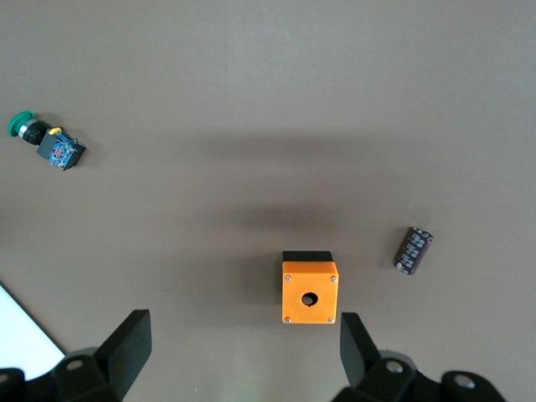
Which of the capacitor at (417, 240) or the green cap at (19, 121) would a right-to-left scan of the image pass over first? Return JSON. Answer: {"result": "the capacitor"}
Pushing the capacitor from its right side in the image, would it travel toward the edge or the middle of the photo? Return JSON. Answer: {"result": "the middle"}
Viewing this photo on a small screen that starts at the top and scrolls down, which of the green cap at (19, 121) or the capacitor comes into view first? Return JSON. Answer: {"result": "the green cap"}
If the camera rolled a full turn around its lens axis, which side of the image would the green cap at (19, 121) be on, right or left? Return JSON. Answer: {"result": "left"}
